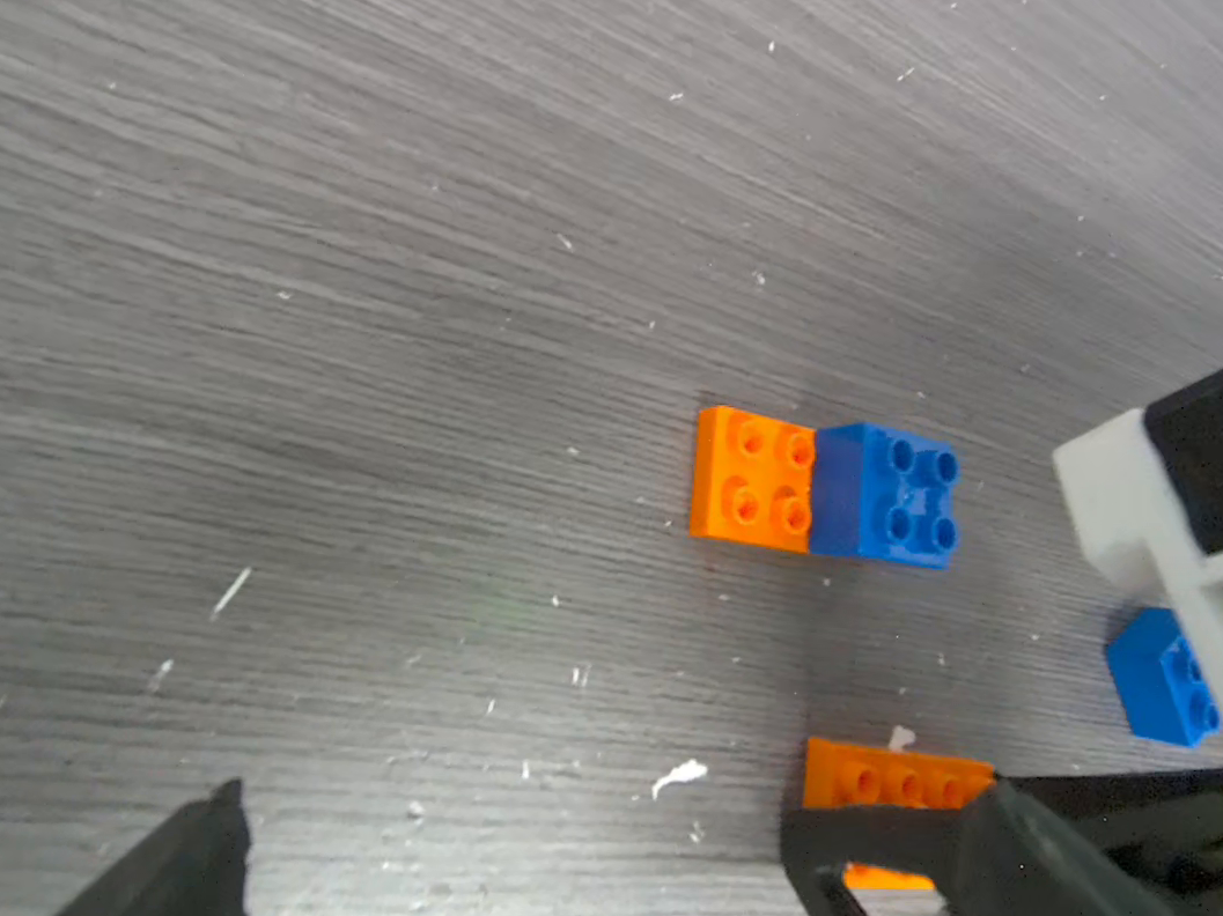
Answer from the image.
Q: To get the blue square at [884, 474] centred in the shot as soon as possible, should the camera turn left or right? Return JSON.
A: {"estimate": "right"}
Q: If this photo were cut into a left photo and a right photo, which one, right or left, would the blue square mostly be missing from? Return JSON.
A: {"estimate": "left"}
